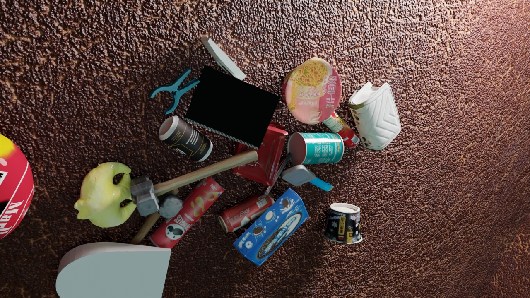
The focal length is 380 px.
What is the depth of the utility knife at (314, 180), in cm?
126.7
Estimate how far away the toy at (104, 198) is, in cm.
91.9
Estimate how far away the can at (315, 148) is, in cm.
117.1
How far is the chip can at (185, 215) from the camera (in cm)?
104.3
